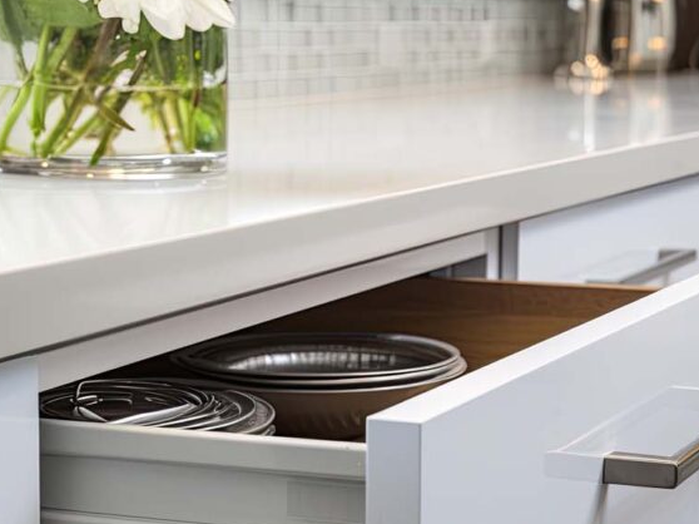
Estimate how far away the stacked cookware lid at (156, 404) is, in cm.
89.7
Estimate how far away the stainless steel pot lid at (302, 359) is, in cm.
112.7
